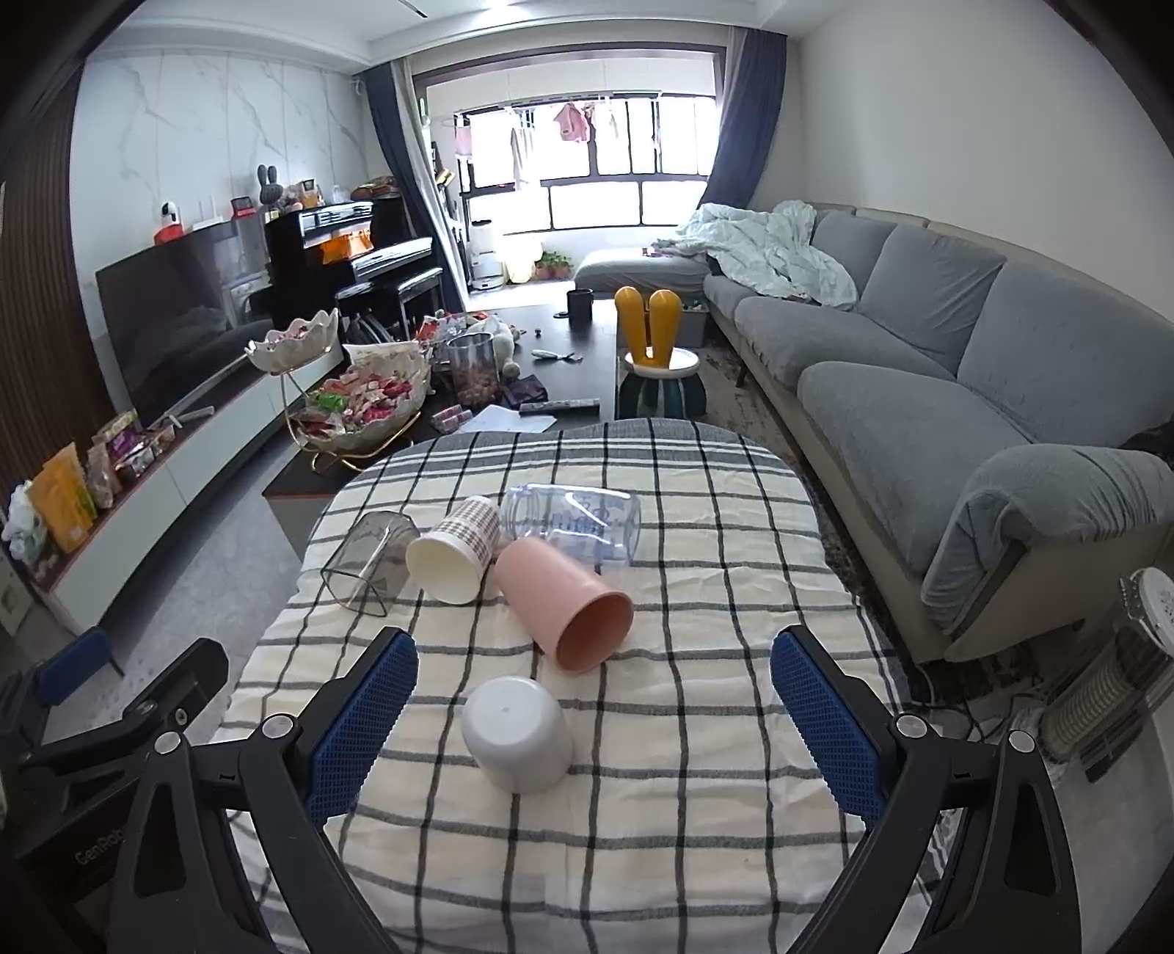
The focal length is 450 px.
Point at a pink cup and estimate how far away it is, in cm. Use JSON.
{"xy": [564, 594], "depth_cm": 30.9}
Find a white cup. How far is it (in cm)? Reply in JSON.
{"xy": [515, 730], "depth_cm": 23.1}
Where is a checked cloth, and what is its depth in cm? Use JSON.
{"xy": [695, 826], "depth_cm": 22.9}
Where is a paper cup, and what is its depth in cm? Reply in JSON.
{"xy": [450, 558], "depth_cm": 36.4}
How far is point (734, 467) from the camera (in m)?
0.529
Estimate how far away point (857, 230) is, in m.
1.614
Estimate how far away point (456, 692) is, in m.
0.319
